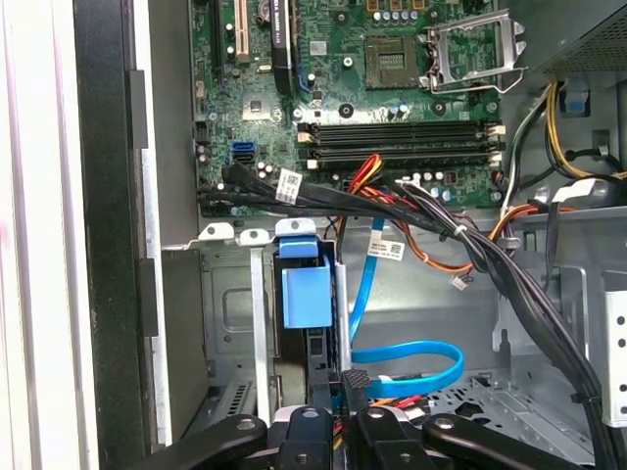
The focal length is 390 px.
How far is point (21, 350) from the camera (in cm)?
32.3
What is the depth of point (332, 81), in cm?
30.9
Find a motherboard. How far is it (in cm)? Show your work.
Position in the image: (310, 87)
Opposite edges: (194, 103), (499, 103)
Size in pixels = 499 - 194 = 305 px
Real size ≈ 24.3 cm
Depth = focal length * real size / size in pixels = 390 * 24.3 / 305 = 31.1 cm
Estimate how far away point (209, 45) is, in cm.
30.4
